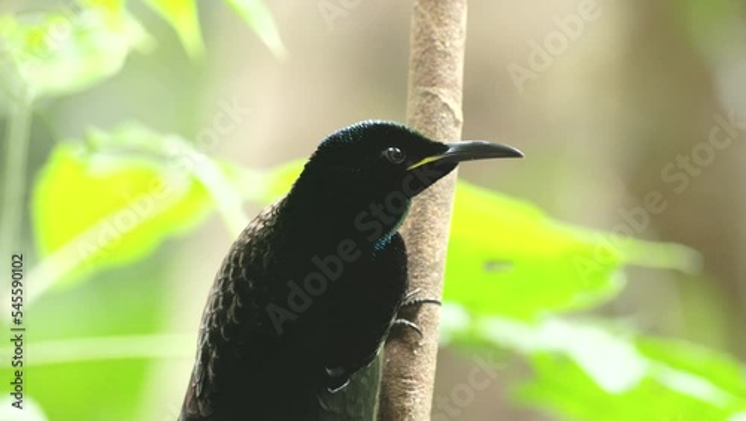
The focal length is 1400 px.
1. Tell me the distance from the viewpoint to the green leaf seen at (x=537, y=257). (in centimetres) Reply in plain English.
62.7cm or so.
